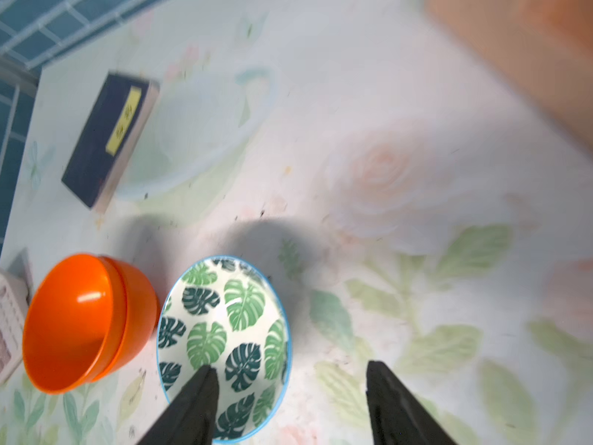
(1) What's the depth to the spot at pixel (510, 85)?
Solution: 7.8 inches.
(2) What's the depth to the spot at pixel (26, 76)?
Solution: 20.1 inches.
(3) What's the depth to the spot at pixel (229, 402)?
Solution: 7.7 inches.
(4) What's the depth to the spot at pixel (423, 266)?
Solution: 7.7 inches.
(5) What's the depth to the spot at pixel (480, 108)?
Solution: 8.0 inches.
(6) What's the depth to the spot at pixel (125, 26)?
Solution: 17.0 inches.
